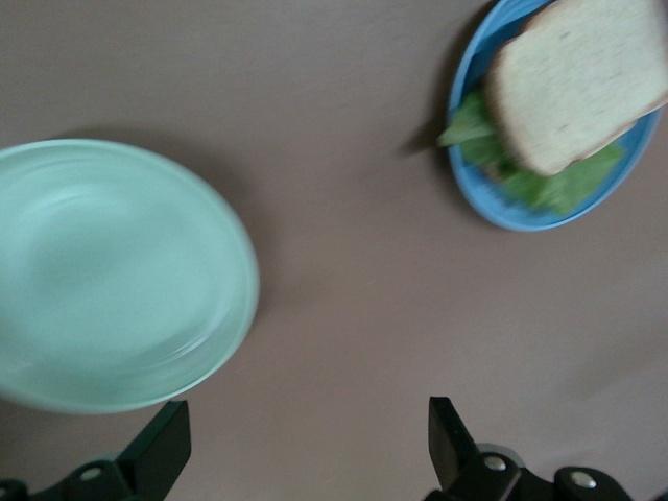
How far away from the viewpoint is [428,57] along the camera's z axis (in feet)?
0.97

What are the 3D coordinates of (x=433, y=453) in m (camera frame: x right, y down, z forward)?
(0.034, 0.070, 0.143)

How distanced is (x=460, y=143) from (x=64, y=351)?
329mm

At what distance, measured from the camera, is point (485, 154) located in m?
0.31

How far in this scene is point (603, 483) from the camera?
3.64 inches

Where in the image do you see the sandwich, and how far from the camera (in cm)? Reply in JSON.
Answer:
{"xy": [574, 78], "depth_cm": 27.4}

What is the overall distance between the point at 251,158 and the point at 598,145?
9.92 inches

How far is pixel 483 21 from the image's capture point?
0.929 feet

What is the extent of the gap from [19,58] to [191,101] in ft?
0.31

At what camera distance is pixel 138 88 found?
0.25 m

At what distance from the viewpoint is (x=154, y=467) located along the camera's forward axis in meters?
0.12

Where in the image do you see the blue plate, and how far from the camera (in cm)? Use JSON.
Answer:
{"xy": [500, 212], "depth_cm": 34.2}

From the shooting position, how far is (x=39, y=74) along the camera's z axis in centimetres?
23.7

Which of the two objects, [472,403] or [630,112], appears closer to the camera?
[630,112]

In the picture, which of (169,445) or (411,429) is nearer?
(169,445)

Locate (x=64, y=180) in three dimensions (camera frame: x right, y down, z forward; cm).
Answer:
(-17.1, -4.7, 25.1)

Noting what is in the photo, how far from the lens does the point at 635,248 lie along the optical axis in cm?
42.7

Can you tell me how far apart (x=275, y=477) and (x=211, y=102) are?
14.10 inches

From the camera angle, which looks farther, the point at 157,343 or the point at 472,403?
the point at 472,403
